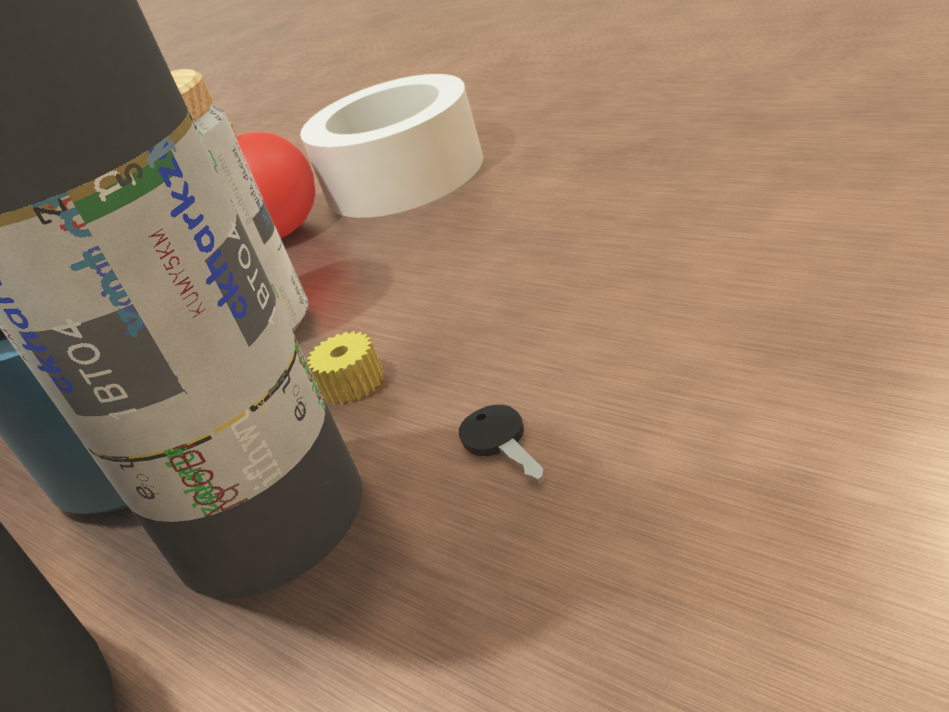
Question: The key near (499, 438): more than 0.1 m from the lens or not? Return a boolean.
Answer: true

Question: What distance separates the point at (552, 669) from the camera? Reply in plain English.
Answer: 0.235 m.

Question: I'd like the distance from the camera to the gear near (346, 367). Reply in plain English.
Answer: Close to 0.355 m.

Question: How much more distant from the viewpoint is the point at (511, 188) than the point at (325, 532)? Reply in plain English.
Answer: by 0.208 m

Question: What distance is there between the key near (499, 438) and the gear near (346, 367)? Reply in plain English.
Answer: It comes to 0.080 m.

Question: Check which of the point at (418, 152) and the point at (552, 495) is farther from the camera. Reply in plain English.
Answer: The point at (418, 152), by depth.

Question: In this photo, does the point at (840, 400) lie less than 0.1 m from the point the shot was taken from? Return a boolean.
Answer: false

